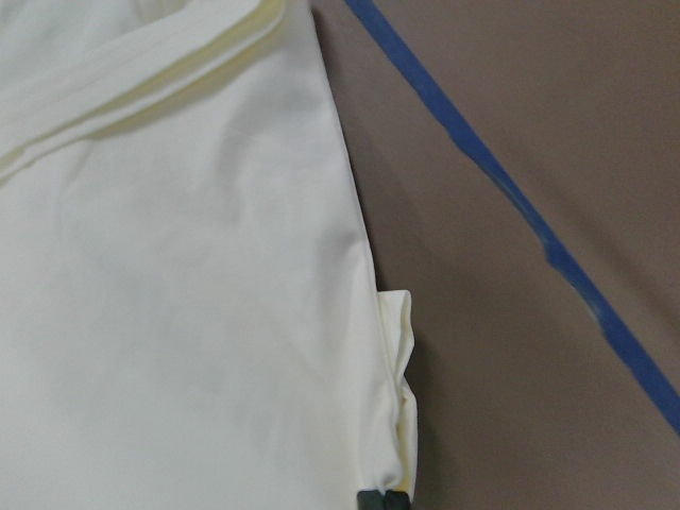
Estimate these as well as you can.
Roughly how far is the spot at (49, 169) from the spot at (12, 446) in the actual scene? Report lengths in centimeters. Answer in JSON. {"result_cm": 14.4}
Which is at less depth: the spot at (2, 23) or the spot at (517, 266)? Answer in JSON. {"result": "spot at (517, 266)"}
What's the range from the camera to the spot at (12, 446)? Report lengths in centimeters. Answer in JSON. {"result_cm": 25.1}
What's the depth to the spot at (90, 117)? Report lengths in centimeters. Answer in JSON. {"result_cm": 25.0}
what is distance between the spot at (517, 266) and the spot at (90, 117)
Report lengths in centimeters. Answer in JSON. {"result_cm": 22.1}
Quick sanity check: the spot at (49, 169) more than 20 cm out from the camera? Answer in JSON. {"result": true}
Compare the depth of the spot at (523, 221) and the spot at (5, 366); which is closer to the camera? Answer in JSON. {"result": "spot at (523, 221)"}
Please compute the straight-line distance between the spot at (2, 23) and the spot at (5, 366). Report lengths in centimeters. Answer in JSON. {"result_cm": 18.1}
